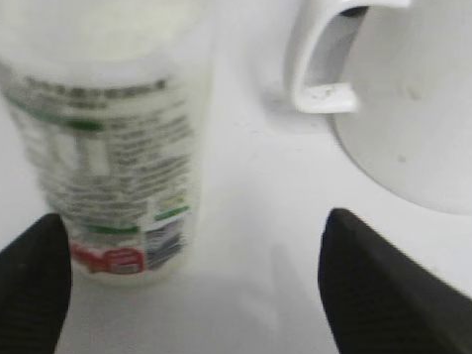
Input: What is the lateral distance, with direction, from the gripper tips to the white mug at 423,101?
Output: Roughly 7.9 centimeters right.
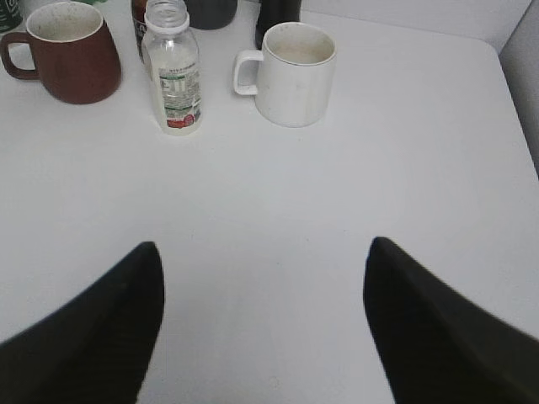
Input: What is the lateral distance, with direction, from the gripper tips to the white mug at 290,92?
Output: Roughly 3.2 centimeters right.
